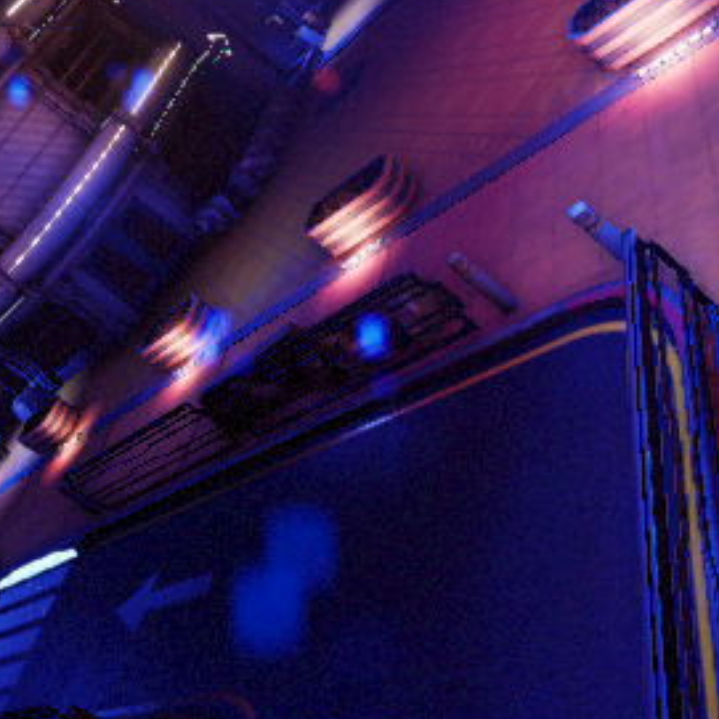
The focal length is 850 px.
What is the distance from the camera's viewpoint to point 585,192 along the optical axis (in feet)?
39.1

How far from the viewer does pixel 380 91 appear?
69.7ft

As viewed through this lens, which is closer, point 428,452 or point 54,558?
point 428,452

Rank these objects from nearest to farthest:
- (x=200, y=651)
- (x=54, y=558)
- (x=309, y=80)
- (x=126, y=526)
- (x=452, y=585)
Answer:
1. (x=452, y=585)
2. (x=200, y=651)
3. (x=126, y=526)
4. (x=54, y=558)
5. (x=309, y=80)

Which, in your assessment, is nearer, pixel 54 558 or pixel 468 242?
pixel 468 242

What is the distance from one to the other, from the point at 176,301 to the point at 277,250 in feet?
17.8

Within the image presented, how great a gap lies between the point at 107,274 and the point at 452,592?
1820cm

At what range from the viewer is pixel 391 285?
454 inches

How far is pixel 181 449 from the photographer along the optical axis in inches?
676

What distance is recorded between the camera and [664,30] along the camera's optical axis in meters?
12.4

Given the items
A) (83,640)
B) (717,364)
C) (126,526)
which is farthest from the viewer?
(126,526)

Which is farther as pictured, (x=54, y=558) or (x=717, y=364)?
(x=54, y=558)

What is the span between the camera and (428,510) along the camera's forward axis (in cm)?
1088

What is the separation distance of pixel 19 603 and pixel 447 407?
505 inches

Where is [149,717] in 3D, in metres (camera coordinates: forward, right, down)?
(12.36, -2.98, 4.78)

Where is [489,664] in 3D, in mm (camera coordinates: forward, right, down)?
(8992, 1050, 2696)

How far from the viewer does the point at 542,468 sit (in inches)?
390

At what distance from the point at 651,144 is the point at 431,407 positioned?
14.3 ft

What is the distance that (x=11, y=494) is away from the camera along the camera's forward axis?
82.9ft

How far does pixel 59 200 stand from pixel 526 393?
641 inches

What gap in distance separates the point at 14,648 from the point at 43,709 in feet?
23.4

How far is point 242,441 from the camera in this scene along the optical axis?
1528 cm

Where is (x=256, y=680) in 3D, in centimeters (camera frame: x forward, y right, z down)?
(1145, -142, 387)
